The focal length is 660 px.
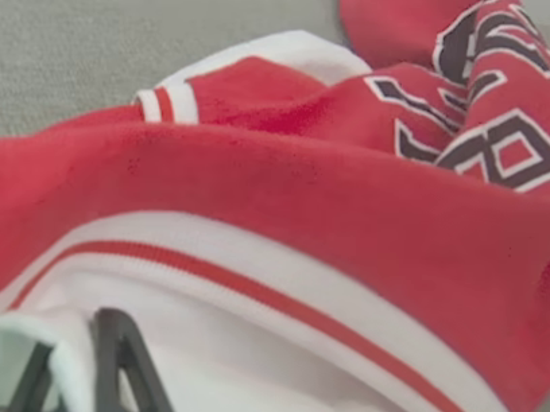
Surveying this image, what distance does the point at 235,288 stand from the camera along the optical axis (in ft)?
0.448

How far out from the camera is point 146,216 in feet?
0.432

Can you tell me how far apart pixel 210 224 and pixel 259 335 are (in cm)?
2.5

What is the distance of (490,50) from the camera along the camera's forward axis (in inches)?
10.43

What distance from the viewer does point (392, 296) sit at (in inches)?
6.28

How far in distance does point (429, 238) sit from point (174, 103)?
7.5 centimetres

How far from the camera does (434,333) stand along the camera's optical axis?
16.3cm

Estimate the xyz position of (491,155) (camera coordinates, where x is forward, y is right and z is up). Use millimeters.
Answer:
(221, 60, 13)

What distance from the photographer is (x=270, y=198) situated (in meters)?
0.144

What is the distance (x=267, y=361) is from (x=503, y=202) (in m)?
0.073

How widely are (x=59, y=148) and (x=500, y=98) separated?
160 mm

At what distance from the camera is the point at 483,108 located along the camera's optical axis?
0.234 meters

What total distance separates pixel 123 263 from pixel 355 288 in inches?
2.14

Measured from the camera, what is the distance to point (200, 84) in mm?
197

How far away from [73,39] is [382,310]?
185 mm

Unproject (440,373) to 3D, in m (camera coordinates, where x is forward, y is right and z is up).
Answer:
(0.160, 0.037, -0.038)

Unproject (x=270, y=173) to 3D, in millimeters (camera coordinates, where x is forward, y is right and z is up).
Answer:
(142, -1, 7)

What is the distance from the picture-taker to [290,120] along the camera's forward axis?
0.199 m
